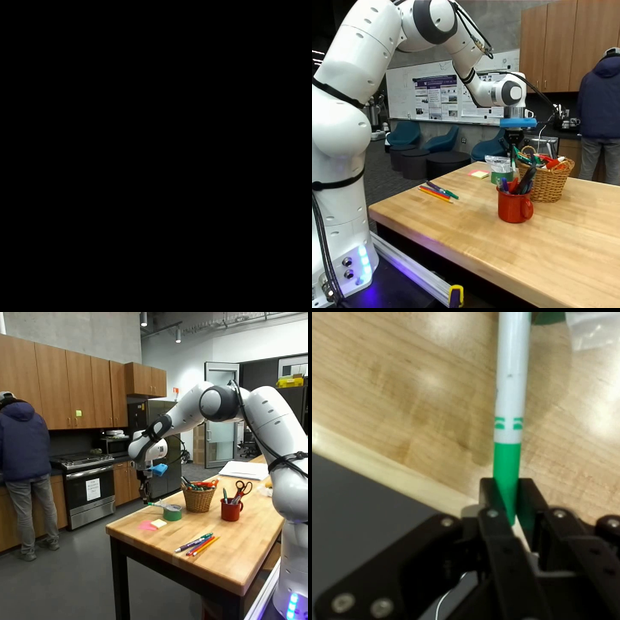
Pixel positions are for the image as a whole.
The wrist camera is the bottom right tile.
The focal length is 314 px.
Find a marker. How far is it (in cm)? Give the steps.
Location: (513, 385)
Edges: (495, 416), (523, 418)
Span in pixels = √((523 − 495)² + (418 − 416)²) = 28 px
Real span ≈ 1.4 cm
Depth = focal length × real span ÷ span in pixels = 314 × 1.4 ÷ 28 = 15.7 cm
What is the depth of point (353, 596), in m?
0.083
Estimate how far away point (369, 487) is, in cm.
22.9
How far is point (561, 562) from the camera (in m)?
0.107
